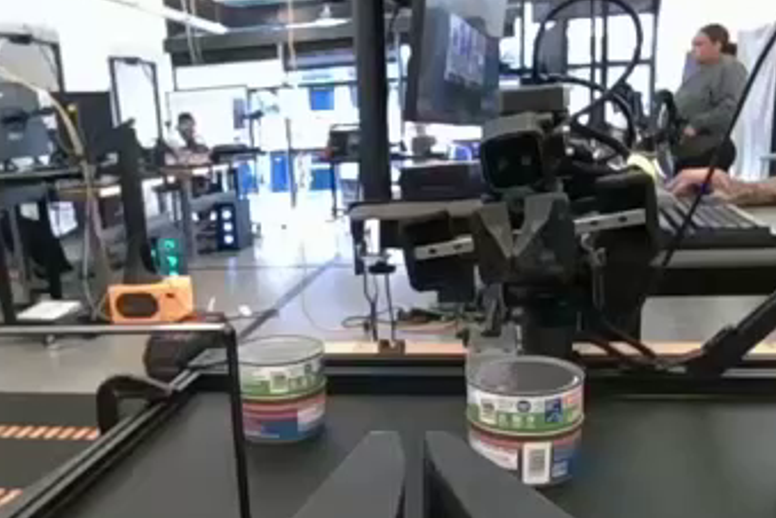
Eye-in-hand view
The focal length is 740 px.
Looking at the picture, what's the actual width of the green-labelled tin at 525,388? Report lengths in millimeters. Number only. 80
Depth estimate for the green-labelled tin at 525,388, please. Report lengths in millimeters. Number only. 526
